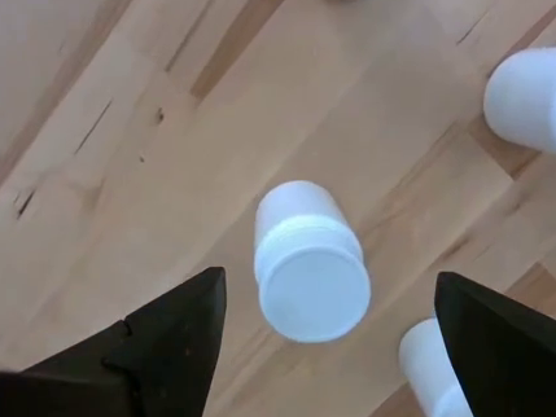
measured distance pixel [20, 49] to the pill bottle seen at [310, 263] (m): 0.14
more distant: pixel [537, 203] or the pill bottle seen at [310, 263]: pixel [537, 203]
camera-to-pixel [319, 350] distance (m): 0.22
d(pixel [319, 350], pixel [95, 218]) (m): 0.13
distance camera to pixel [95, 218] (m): 0.19
